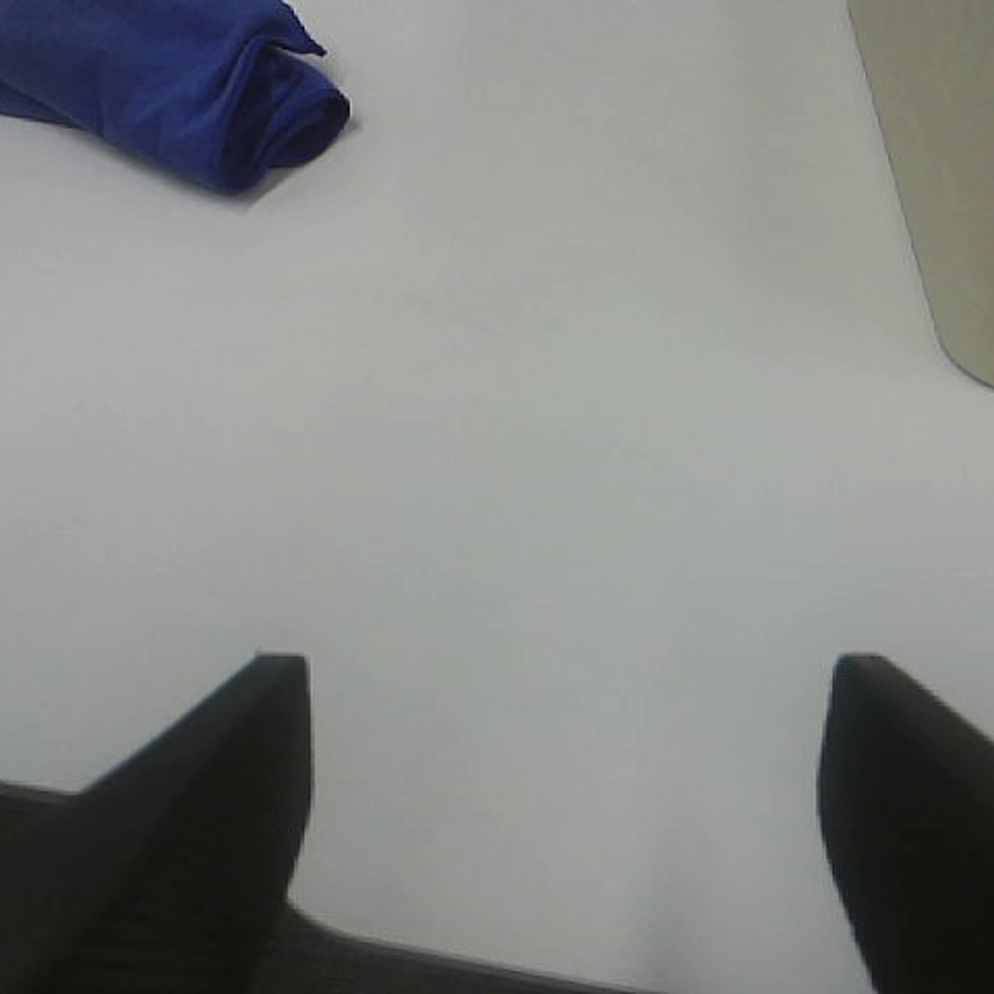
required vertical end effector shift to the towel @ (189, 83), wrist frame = 0.063 m up.
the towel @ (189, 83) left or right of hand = Left.
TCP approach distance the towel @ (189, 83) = 0.398 m.
